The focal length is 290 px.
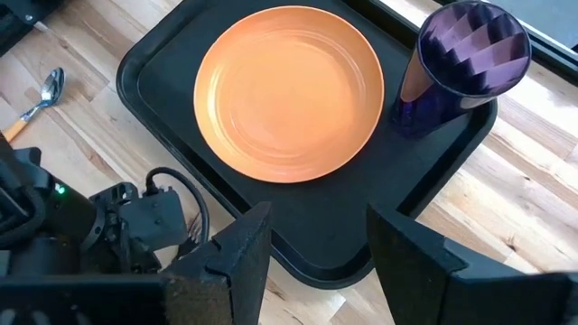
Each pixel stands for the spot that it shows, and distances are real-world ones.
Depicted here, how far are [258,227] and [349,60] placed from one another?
371 mm

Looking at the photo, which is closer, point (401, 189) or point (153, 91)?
point (401, 189)

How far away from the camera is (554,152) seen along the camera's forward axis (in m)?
0.371

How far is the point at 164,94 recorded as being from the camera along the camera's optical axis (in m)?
0.436

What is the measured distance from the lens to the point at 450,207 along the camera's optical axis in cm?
36.8

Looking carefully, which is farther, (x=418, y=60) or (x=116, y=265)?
(x=116, y=265)

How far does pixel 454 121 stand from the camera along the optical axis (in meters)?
0.390

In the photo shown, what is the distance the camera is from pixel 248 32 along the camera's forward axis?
42.1 centimetres

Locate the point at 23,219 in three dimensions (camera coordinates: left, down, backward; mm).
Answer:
(173, 36, -185)

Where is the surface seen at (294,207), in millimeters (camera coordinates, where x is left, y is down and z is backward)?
(-1, 56, -383)

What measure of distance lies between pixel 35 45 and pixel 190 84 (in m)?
0.284

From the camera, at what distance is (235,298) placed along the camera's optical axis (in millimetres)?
63

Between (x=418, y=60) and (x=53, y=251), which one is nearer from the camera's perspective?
(x=53, y=251)

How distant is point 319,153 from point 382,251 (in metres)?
0.295

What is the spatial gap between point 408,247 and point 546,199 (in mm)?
405

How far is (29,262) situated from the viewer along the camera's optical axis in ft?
0.592

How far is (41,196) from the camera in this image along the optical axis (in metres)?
0.207

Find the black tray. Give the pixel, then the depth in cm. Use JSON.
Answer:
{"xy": [452, 167], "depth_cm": 36.2}
